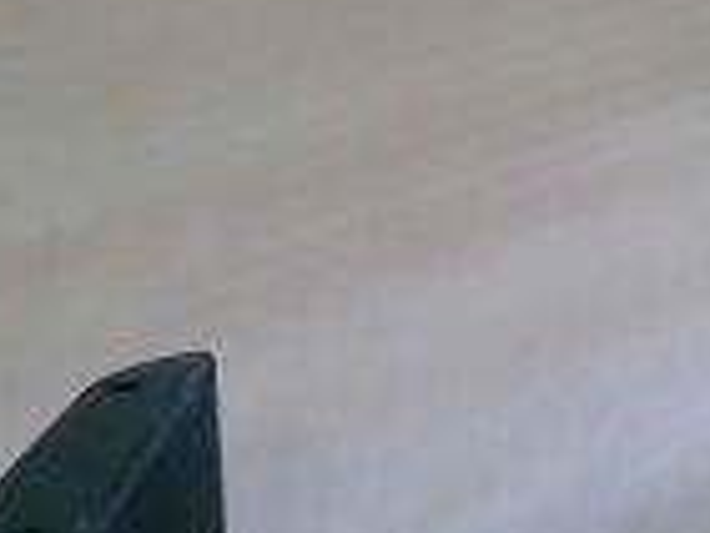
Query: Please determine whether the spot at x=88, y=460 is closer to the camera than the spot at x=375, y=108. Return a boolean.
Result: true
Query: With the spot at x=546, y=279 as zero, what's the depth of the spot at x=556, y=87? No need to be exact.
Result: 3 centimeters
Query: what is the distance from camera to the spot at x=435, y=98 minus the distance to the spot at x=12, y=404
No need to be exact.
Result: 4 centimeters
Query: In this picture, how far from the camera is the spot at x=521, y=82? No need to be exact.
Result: 19 centimeters
